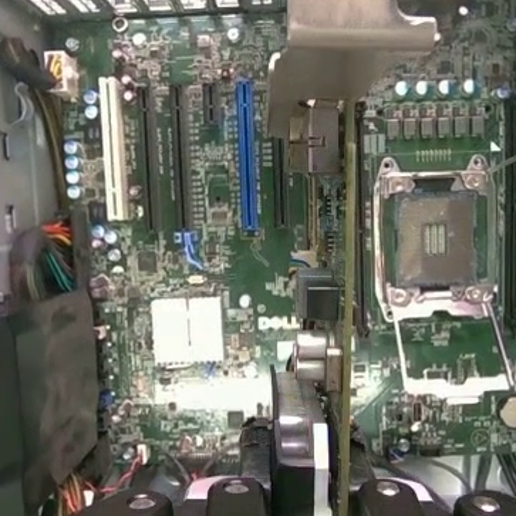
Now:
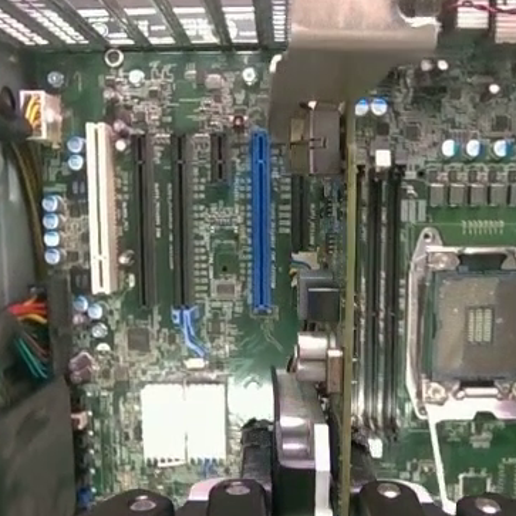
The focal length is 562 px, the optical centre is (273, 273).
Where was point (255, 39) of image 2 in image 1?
[236, 3]
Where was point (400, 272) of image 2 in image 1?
[365, 196]
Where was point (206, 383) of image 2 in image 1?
[206, 296]
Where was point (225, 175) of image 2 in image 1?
[215, 119]
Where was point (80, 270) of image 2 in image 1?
[96, 204]
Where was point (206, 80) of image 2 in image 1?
[198, 40]
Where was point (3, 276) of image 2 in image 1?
[34, 204]
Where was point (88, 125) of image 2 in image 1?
[101, 80]
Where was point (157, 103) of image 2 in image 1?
[157, 61]
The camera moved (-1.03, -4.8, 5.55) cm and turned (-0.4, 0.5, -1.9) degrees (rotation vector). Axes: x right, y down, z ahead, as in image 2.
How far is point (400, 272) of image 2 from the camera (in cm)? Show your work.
In image 1: (365, 196)
Lens distortion: small
Without the rotation = (365, 196) rotated by (0.4, -0.5, 1.9) degrees = (363, 195)
Shift in y = 195 - 272 = -77 px
Pixels from centre = 195 - 273 = -78 px
Depth = (focal length * move down - pixels from centre * move ahead) / shift = (562 * (-4.8) - (-78) * 5.55) / (-77) = (-2697.6 - (-432.9)) / (-77) = -2264.7 / (-77) = 29.4 cm
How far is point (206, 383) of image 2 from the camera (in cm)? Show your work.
In image 1: (206, 296)
Lens distortion: small
Without the rotation = (206, 296) rotated by (0.4, -0.5, 1.9) degrees = (200, 290)
Shift in y = 290 - 383 = -93 px
Pixels from centre = 290 - 273 = 17 px
Depth = (focal length * move down - pixels from centre * move ahead) / shift = (562 * (-4.8) - 17 * 5.55) / (-93) = (-2697.6 - 94.35) / (-93) = -2791.95 / (-93) = 30.0 cm
